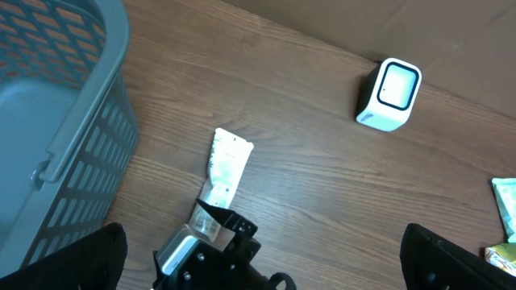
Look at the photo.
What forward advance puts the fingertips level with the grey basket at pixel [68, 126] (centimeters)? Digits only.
11.0
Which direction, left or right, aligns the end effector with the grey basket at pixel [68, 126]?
left
